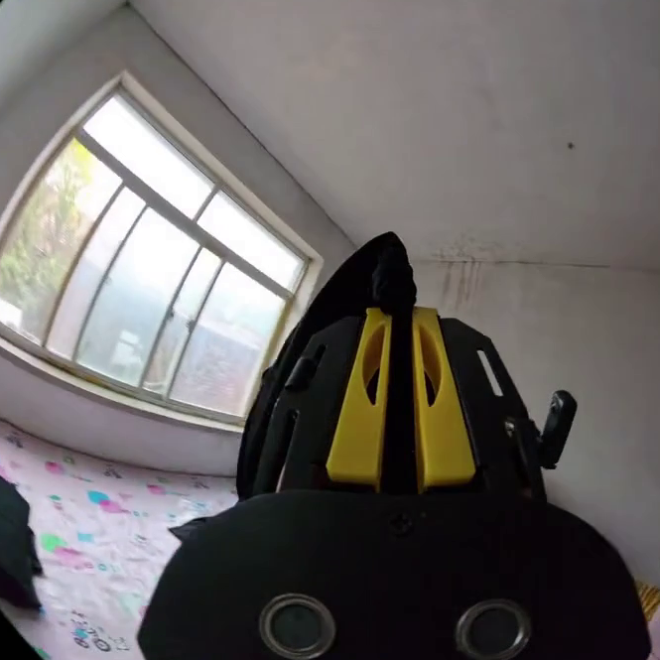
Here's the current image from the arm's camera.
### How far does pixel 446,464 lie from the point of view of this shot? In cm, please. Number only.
6.1

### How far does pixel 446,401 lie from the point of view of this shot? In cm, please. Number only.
7.6

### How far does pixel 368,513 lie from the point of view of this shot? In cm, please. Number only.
5.0

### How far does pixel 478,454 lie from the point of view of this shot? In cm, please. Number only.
6.1

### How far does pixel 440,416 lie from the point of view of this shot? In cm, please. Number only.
7.3

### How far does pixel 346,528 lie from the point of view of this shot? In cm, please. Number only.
4.9

